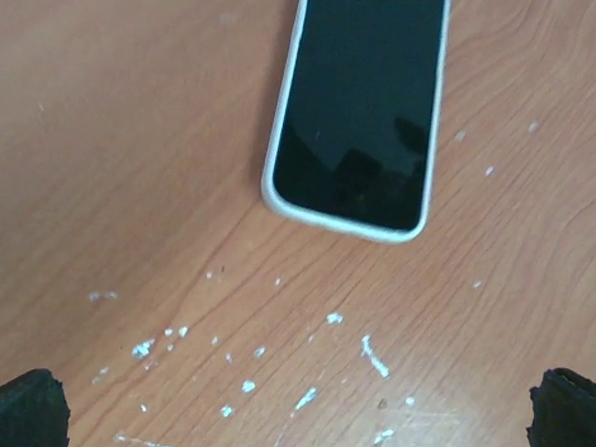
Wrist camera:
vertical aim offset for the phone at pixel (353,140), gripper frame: 10 millimeters up
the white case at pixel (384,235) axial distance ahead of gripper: 121 millimeters
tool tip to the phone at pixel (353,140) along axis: 144 millimeters
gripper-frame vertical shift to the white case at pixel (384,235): 25 millimeters down
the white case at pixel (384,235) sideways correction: 38 millimeters to the right
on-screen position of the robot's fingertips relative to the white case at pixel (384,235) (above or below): below
